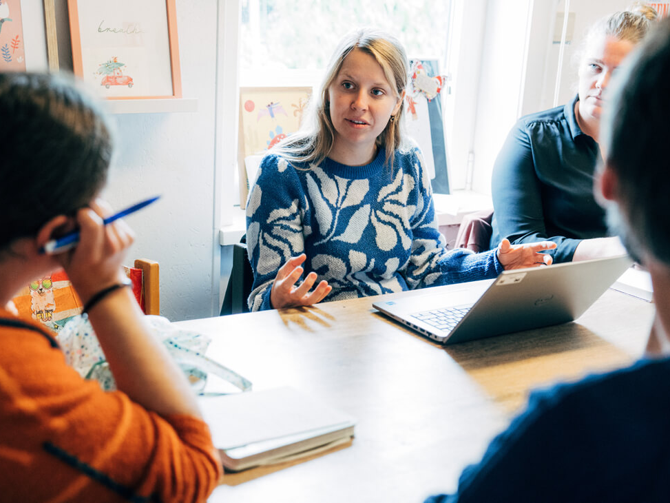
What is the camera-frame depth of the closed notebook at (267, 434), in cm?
97.0
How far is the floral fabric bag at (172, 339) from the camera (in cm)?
103.5
